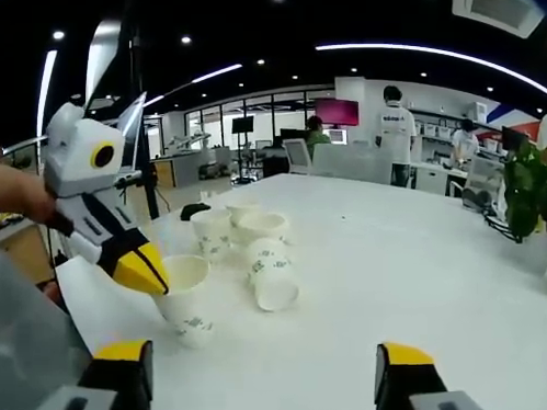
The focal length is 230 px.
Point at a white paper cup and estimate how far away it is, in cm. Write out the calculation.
Pixel: (257, 226)
Opposite edges: (239, 228), (289, 227)
Size in the image = √((289 - 239)² + (228 - 227)²) = 50 px
Physical size ≈ 7.8 cm
Depth = focal length × physical size / size in the image = 230 × 7.8 / 50 = 35.9 cm
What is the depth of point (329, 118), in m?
2.589
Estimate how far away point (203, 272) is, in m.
0.243
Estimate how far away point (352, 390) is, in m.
0.172
